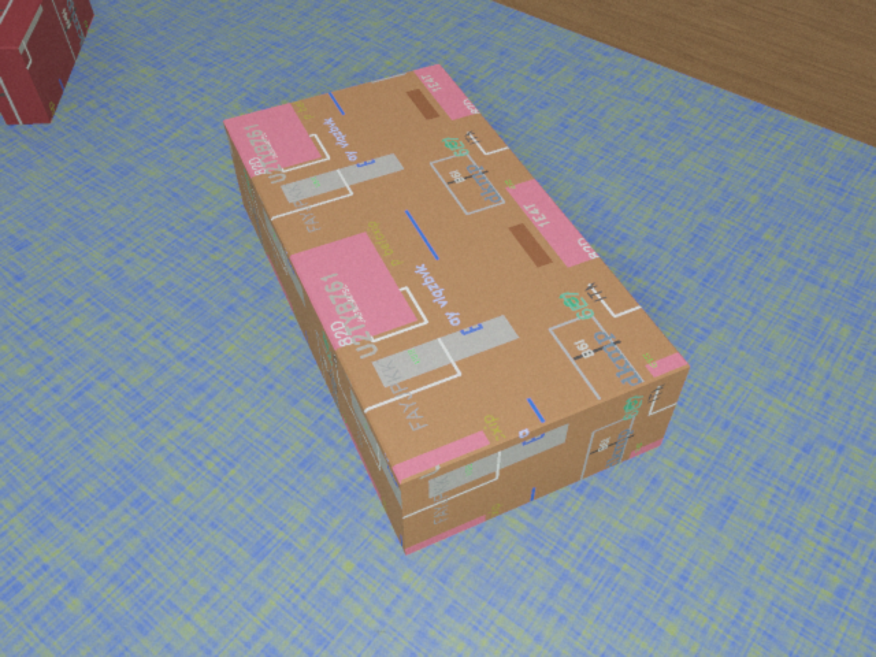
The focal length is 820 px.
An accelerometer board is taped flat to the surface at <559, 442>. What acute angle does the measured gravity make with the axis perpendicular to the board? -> roughly 90°
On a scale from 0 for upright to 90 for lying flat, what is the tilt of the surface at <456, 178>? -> roughly 90°
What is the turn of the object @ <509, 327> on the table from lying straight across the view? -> roughly 65°
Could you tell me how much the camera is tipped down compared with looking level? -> roughly 50°
